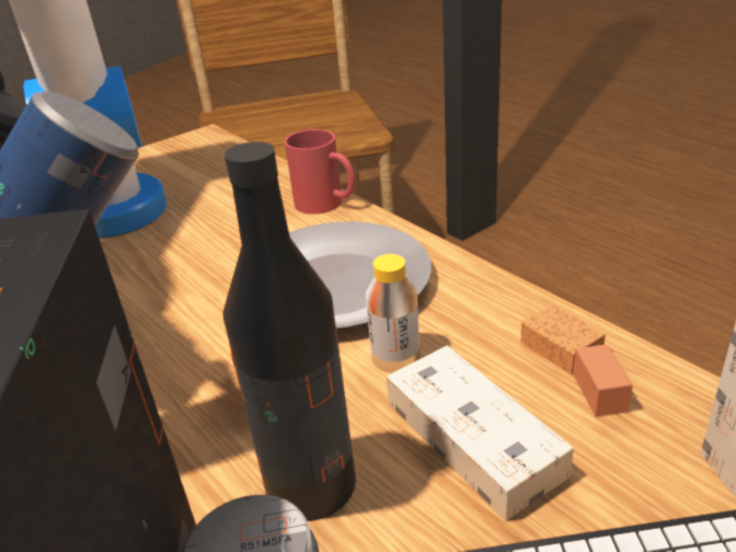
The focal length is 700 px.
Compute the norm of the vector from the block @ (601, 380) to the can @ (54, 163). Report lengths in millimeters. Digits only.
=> 469
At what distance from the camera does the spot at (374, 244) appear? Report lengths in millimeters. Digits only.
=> 885
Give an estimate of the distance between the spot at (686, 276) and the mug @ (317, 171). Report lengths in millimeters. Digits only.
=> 1323
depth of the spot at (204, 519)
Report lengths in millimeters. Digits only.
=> 430
